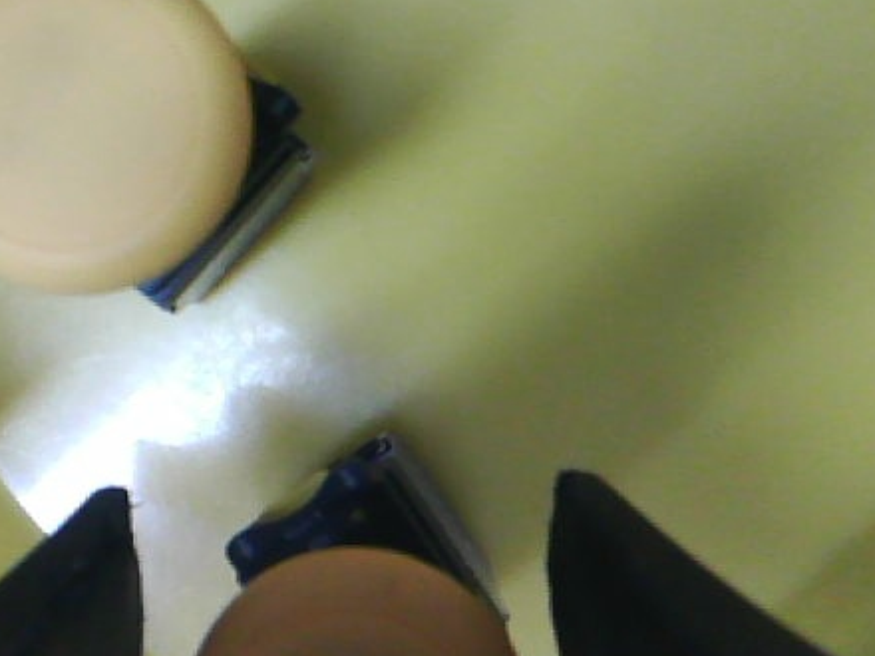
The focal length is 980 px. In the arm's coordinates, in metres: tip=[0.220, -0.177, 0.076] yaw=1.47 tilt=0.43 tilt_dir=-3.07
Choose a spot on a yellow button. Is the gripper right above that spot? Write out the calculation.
Yellow button: pixel (80, 110)
Going straight down, the gripper lands at: (362, 556)
Gap right in the image ≈ -0.029 m
Gap up in the image ≈ 0.051 m
Image right, in the arm's axes = (cos(yaw), sin(yaw)) = (cos(1.47), sin(1.47)) = (0.101, 0.995)
Image up, in the arm's axes = (-sin(yaw), cos(yaw)) = (-0.995, 0.101)
Move = gap right * image right + gap up * image up = -0.029 * (0.101, 0.995) + 0.051 * (-0.995, 0.101) = (-0.054, -0.024) m
Target = tip + move = (0.220, -0.177) + (-0.054, -0.024) = (0.166, -0.201) m
Length of the move = sqrt((-0.054)^2 + (-0.024)^2) = 0.059 m
Lined up (within 0.02 m)? 0.059 >= 0.02, so no
